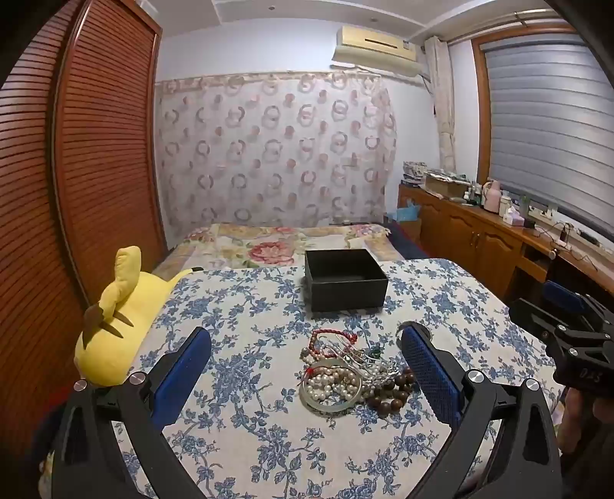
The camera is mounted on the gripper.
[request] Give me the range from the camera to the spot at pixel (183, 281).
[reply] 46.1 cm.
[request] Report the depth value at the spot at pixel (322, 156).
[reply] 204.0 cm.
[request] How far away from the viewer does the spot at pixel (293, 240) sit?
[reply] 140.0 cm.
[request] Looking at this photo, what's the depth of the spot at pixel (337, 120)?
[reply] 190.0 cm.
